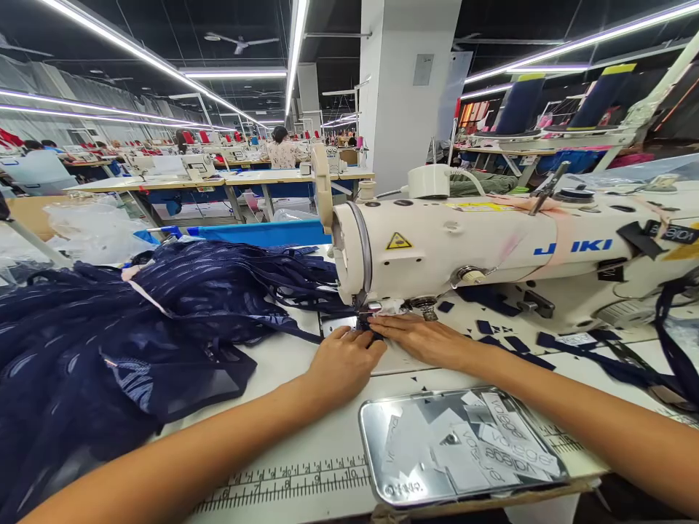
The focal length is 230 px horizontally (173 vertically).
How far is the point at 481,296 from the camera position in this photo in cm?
42.2

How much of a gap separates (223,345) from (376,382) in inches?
8.58

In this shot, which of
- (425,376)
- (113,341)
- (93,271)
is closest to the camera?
(113,341)

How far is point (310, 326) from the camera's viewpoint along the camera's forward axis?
1.168 ft

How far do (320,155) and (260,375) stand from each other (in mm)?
342

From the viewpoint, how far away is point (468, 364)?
26.6cm

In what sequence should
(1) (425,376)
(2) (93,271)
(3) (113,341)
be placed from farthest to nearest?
(2) (93,271) > (1) (425,376) > (3) (113,341)

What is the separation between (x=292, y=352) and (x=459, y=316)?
10.52 inches

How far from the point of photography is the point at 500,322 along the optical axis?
374 millimetres

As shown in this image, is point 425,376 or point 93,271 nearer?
point 425,376

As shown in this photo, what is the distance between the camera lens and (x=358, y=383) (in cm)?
24.7

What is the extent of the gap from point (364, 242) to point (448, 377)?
25.5cm

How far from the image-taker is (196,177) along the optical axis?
65.22 inches

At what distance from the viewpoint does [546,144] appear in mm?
481

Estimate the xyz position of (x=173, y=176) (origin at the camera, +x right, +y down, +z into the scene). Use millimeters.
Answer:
(-1481, -959, 1818)

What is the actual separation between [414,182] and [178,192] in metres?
2.230

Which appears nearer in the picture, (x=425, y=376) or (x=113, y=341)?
(x=113, y=341)

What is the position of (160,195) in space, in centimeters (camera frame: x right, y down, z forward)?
(-152.5, -71.3, 174.2)

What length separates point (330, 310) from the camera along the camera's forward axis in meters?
0.380

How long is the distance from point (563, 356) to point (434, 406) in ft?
0.669

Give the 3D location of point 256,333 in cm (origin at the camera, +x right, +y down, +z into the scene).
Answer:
(-13.2, 13.4, 31.5)

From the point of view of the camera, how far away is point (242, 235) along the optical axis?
30.43 inches
